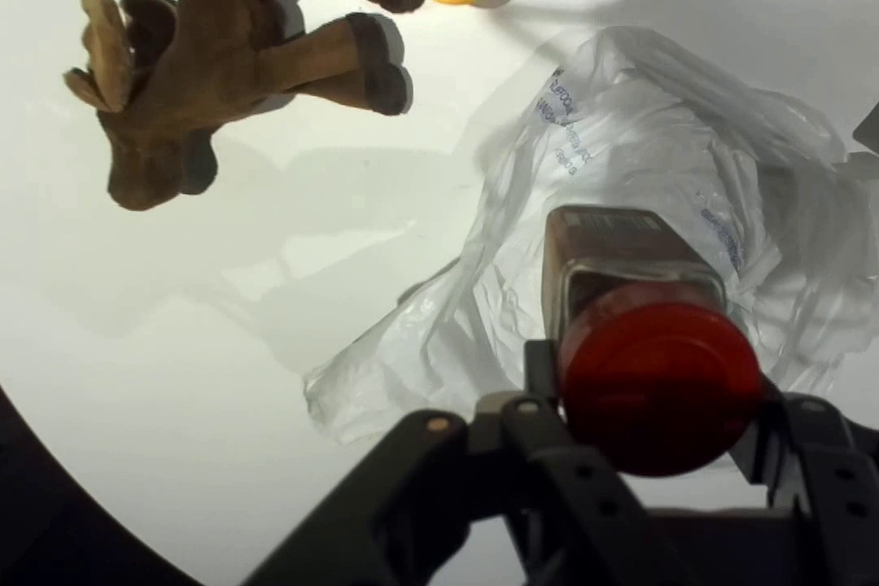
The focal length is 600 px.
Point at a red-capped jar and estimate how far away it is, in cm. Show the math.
Position in the image: (656, 356)
Edges: (559, 353), (727, 317)
Apparent size = sqrt((727 - 559)**2 + (353 - 317)**2) = 172 px
Real size ~ 3.7 cm
Distance from the camera = focal length * real size / apparent size = 600 * 3.7 / 172 = 12.9 cm
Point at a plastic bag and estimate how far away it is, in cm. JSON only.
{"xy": [649, 135], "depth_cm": 38.1}
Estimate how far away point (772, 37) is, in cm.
36.1
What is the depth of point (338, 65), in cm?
33.0
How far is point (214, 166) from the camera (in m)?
0.389
